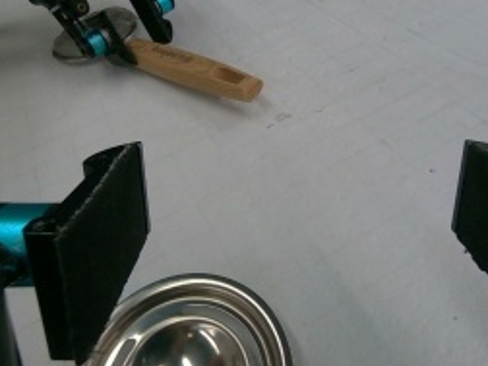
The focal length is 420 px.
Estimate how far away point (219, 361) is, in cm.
13.8
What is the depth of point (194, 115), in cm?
25.1
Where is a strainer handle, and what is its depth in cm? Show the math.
Location: (194, 68)
Edge pixels: (187, 88), (198, 55)
Apparent size = √((198 - 187)² + (88 - 55)²) = 35 px
Actual size ≈ 2.2 cm
Depth = focal length × actual size / apparent size = 420 × 2.2 / 35 = 26.4 cm
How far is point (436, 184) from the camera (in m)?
0.19
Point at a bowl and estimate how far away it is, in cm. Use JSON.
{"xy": [186, 334], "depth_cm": 14.7}
